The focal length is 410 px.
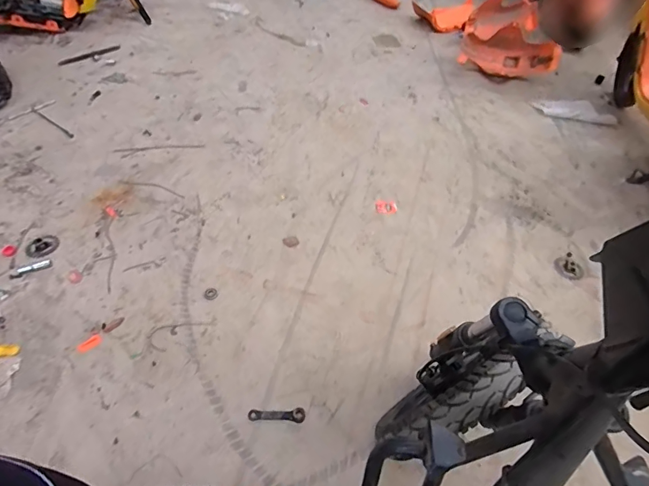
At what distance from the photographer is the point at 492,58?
2.045 meters

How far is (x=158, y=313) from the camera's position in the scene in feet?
3.485

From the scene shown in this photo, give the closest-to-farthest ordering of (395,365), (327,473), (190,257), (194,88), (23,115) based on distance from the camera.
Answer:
(327,473)
(395,365)
(190,257)
(23,115)
(194,88)

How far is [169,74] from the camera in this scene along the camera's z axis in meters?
1.864

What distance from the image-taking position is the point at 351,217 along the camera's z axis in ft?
4.295

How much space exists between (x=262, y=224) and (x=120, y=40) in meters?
1.457

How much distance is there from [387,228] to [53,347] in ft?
3.055

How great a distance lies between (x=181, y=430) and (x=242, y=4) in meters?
2.364

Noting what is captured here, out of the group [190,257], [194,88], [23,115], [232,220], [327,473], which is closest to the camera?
[327,473]

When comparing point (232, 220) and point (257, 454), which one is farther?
point (232, 220)

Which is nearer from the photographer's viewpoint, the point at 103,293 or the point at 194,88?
the point at 103,293

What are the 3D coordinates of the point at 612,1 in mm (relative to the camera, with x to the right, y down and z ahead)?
(1435, -1201, 2053)

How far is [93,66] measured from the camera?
184.6cm

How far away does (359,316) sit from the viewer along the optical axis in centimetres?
108.2

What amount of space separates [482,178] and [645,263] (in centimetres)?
129.5

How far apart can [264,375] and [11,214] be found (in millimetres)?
937

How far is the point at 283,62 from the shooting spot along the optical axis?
194.9 centimetres

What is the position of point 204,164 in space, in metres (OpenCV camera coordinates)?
(-0.419, -0.275, 1.436)

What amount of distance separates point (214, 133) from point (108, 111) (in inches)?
17.40

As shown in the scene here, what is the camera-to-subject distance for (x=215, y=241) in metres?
1.238

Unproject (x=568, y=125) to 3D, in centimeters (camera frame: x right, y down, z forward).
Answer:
(103.3, -49.7, 174.2)

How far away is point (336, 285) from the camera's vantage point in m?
1.129

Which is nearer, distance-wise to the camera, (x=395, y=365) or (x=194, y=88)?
(x=395, y=365)
